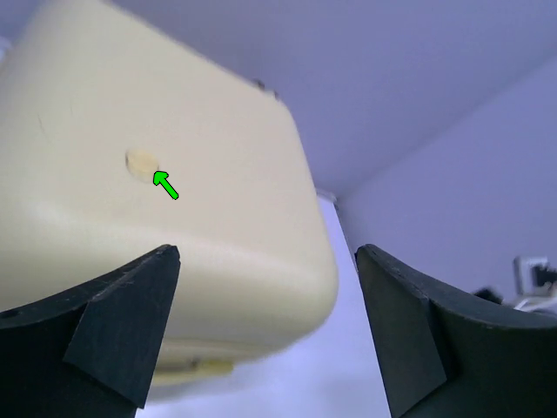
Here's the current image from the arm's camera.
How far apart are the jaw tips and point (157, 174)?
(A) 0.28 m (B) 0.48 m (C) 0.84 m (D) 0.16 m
D
